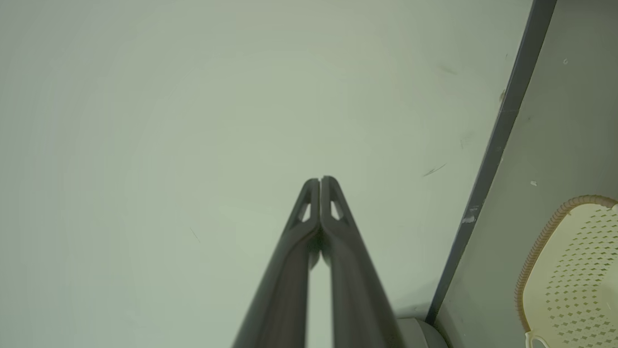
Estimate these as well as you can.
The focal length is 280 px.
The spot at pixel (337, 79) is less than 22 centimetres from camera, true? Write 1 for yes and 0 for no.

0

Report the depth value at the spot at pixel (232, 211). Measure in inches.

24.3 inches.

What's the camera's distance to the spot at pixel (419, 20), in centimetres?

47.7 centimetres.

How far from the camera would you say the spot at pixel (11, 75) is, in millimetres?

419 millimetres.

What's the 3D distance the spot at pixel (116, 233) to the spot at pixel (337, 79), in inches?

22.7 inches.

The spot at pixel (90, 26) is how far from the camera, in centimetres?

40.4 centimetres.

